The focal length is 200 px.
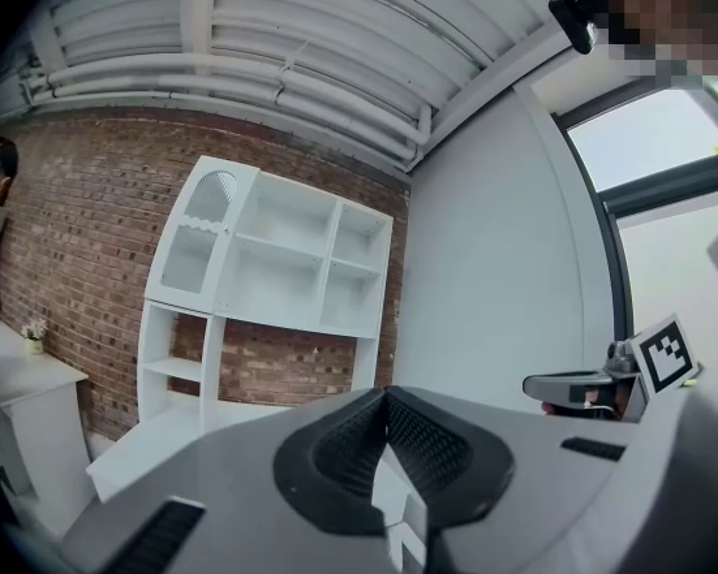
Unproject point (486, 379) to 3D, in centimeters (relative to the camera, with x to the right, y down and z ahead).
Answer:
(49.2, 36.7, 63.1)

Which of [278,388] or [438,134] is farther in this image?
[438,134]

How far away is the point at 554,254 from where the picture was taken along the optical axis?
475 mm

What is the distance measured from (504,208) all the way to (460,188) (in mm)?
371

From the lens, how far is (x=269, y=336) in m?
0.991

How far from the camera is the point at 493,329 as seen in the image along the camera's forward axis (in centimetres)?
65.9

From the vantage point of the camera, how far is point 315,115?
97.8cm

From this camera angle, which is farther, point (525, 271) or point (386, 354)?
point (386, 354)

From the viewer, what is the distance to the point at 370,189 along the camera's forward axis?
53.92 inches

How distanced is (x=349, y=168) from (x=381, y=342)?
1263 mm

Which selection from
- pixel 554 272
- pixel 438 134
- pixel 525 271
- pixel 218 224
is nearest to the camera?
pixel 554 272

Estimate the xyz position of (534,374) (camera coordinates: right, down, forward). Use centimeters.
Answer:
(56.9, 29.2, 46.5)

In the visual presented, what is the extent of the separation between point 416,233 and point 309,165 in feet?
2.880

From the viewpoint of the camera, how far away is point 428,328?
1.019 metres

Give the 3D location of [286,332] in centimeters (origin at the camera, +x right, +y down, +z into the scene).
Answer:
(-39.6, 24.5, 102.9)

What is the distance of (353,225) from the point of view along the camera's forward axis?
110.1cm

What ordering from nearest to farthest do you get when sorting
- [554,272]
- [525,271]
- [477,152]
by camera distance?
[554,272]
[525,271]
[477,152]

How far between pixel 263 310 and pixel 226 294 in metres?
0.202

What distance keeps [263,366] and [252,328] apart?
20.7cm

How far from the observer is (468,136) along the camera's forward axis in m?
0.957

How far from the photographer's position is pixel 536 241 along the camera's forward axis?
546mm

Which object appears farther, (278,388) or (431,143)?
(431,143)

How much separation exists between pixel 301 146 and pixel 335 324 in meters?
1.235
